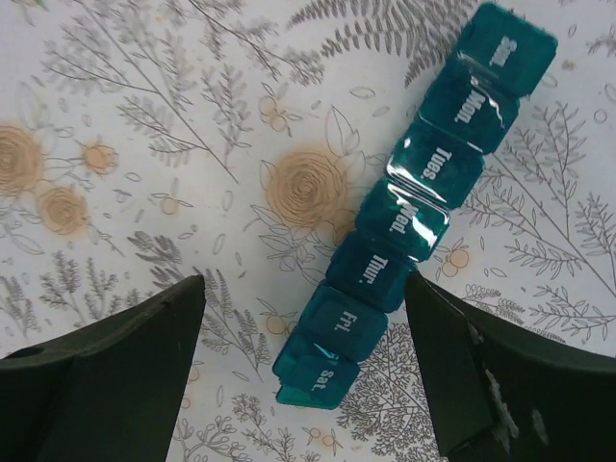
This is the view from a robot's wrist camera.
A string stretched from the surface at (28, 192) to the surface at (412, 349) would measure 9 inches.
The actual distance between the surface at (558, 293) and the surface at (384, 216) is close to 4 inches.
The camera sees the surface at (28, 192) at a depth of 8 inches.
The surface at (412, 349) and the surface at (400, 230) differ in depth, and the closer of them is the surface at (400, 230).
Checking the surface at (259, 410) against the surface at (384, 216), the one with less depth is the surface at (384, 216).
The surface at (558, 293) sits 8 inches from the camera.
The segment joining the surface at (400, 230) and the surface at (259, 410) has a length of 5 inches.
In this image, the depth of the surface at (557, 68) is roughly 7 inches.
